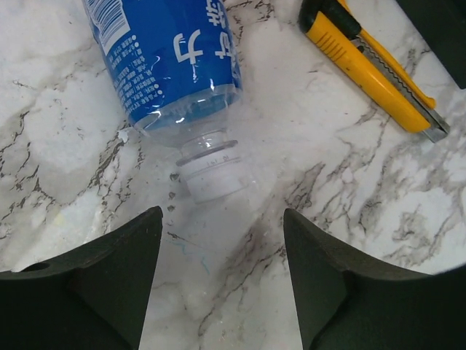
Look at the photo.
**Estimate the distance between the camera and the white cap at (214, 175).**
~13.3 cm

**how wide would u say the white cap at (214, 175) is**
~2.9 cm

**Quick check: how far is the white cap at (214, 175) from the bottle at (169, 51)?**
~5.6 cm

